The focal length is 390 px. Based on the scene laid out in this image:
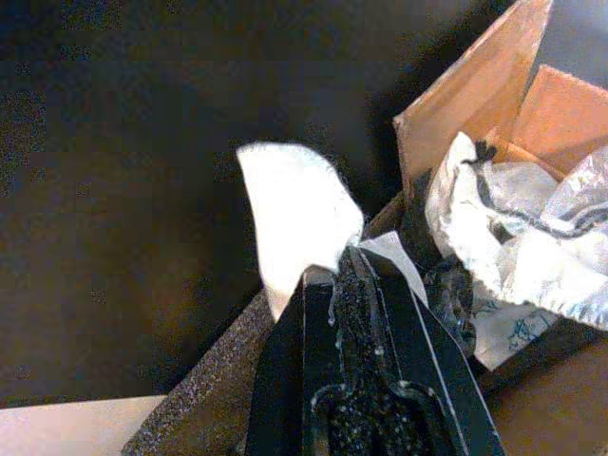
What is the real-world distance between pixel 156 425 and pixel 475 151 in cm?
30.4

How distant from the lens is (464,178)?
0.877ft

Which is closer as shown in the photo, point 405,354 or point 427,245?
point 405,354

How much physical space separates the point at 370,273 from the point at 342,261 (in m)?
0.01

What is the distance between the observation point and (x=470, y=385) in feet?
0.20

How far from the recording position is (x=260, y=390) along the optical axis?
0.06m

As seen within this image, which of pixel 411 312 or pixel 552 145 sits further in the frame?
pixel 552 145

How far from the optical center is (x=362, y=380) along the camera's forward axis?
0.06 m

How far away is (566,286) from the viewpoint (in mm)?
243

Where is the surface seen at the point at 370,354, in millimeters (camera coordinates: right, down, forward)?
(11, 21, 66)

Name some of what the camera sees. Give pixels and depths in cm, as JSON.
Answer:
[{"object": "white paper scrap", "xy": [294, 218], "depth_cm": 10.4}]

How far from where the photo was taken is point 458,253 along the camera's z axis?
0.875 feet

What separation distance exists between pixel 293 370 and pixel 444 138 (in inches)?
9.40

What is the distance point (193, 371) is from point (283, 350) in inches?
9.33

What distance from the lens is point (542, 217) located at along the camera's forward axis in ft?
0.85

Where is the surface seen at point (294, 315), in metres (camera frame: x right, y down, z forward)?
(-0.003, 0.017, 0.078)

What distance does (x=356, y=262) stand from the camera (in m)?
0.09
